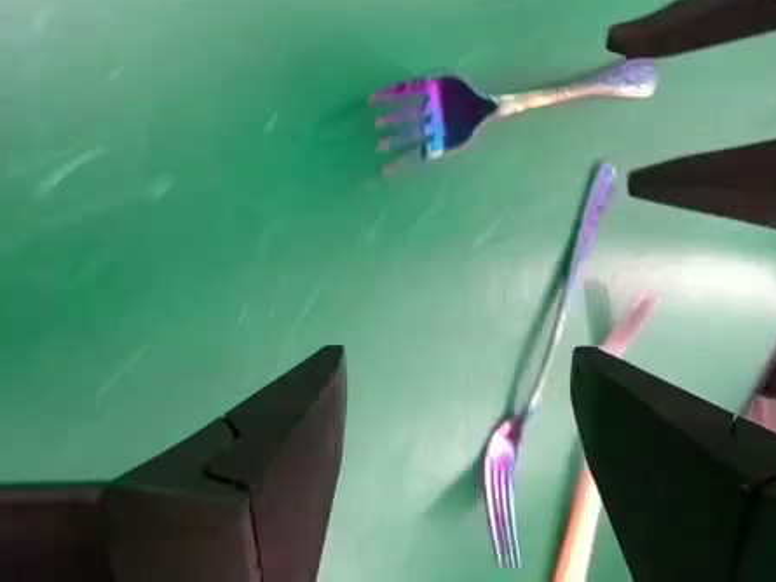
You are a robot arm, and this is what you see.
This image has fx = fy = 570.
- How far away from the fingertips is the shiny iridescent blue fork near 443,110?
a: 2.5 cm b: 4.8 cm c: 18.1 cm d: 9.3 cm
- d
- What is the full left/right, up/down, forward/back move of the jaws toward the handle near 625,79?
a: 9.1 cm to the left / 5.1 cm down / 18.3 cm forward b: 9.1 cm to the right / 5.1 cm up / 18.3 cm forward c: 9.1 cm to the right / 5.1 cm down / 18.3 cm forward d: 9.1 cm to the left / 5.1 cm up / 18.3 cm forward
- b
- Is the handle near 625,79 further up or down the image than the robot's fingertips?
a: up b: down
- a
